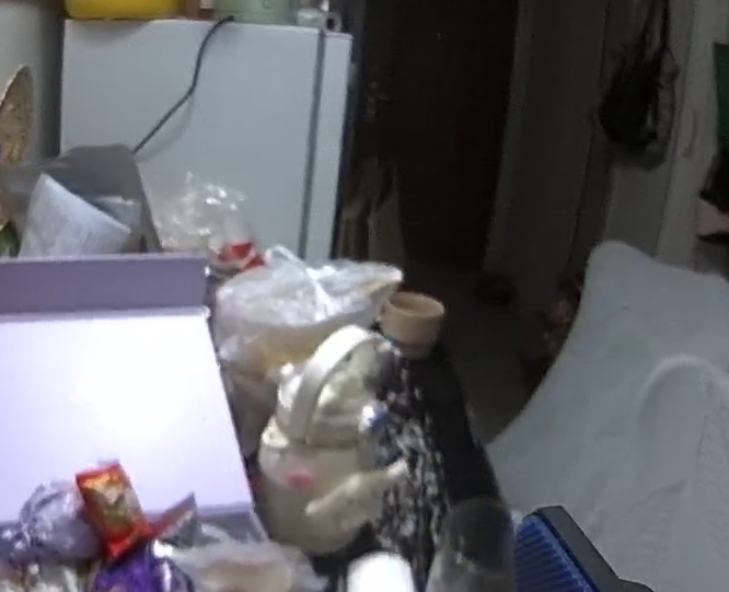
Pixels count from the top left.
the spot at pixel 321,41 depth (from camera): 1.086 meters
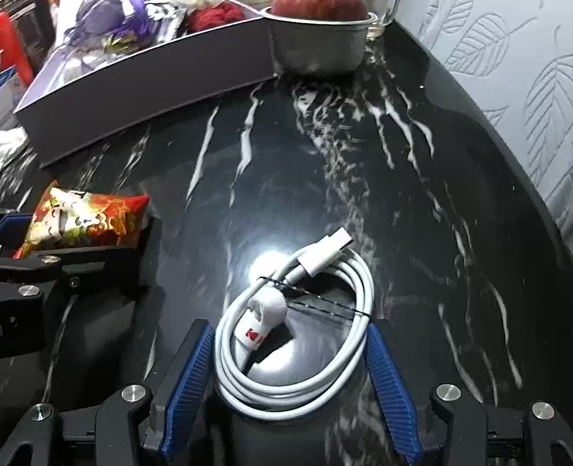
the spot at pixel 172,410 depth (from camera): 0.070 meters
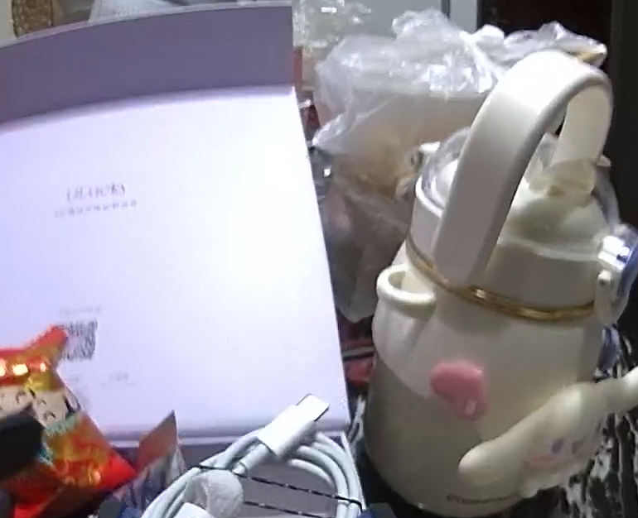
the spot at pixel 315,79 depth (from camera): 0.303 meters
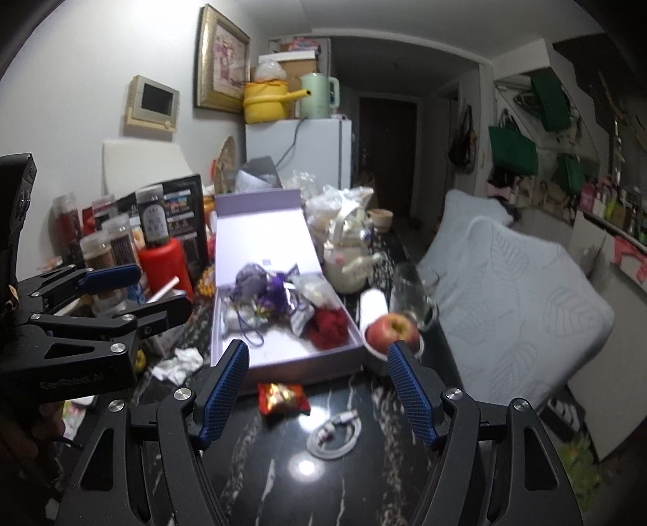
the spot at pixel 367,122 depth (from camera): 3.239 meters
